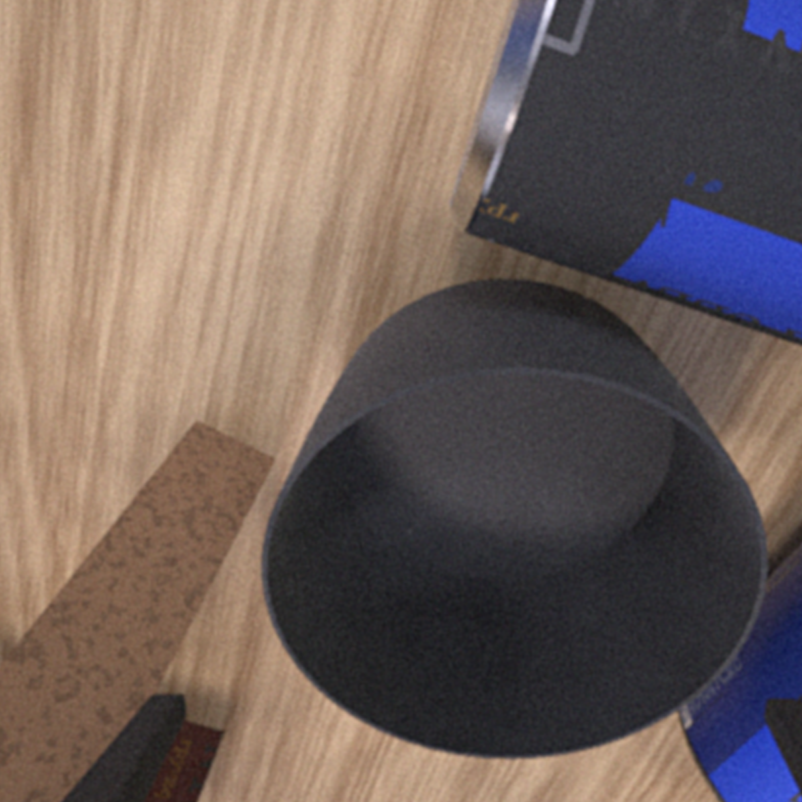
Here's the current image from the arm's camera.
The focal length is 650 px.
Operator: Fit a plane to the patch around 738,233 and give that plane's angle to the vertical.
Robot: 70°
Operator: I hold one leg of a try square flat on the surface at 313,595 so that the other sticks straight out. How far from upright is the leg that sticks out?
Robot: 89°
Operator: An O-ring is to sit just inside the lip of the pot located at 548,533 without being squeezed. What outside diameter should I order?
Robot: 4in
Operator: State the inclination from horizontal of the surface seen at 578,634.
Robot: 88°
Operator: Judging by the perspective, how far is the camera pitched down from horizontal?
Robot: 62°
